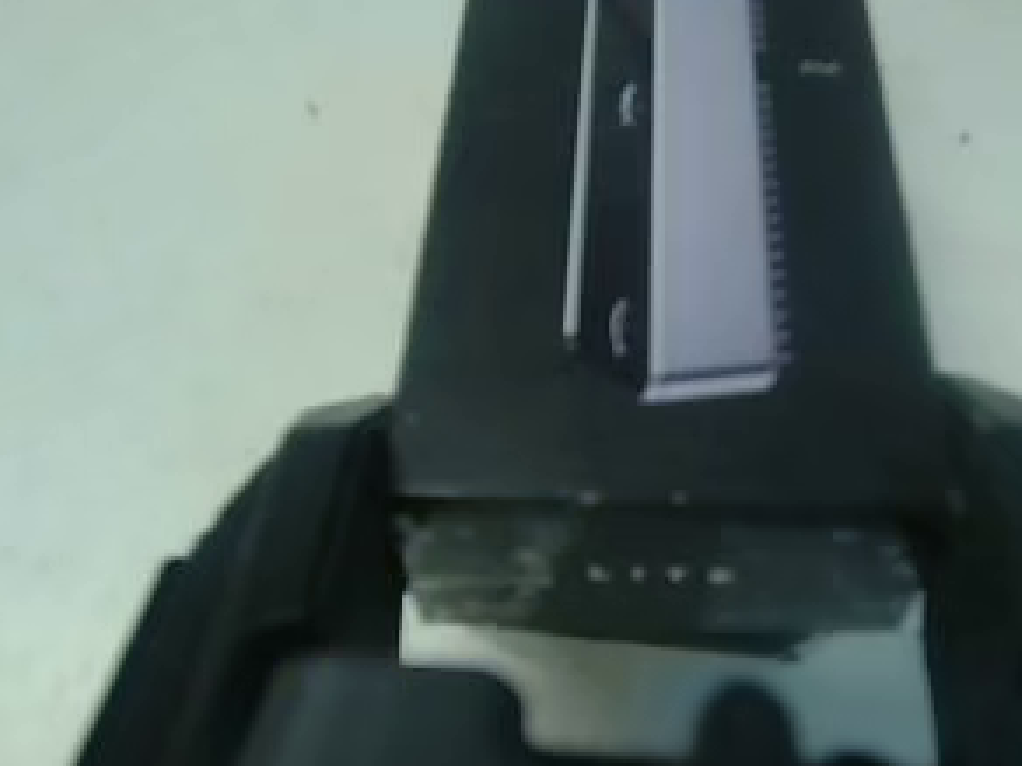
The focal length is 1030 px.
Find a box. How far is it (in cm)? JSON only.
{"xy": [670, 400], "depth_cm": 10.3}
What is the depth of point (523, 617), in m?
0.11
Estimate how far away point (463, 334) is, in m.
0.11
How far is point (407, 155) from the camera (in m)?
0.20
